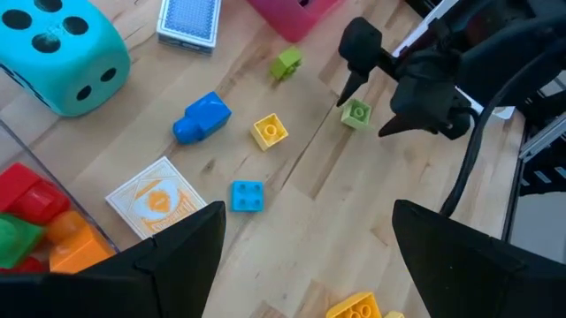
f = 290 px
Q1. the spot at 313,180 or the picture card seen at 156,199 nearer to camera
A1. the picture card seen at 156,199

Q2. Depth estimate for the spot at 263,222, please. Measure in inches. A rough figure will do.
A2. about 13 inches

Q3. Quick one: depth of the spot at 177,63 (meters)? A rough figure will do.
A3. about 0.34 meters

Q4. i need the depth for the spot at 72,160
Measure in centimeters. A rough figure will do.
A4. about 27 centimeters

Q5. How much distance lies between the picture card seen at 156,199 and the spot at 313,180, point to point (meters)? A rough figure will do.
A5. about 0.18 meters

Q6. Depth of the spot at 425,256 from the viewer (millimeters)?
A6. about 86 millimeters

